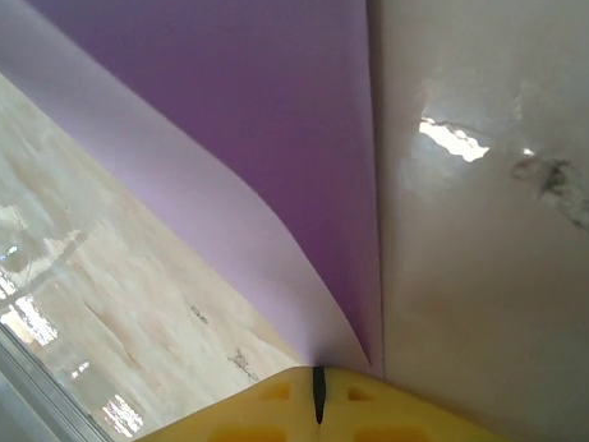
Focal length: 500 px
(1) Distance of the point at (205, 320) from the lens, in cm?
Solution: 11.5 cm
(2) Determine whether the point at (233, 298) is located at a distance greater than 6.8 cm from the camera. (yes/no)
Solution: yes
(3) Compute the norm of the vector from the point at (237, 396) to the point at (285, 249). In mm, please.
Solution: 24 mm
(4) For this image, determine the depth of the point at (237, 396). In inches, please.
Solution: 3.1 in
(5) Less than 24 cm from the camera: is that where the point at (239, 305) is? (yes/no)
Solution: yes
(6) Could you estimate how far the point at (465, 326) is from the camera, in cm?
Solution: 6.8 cm
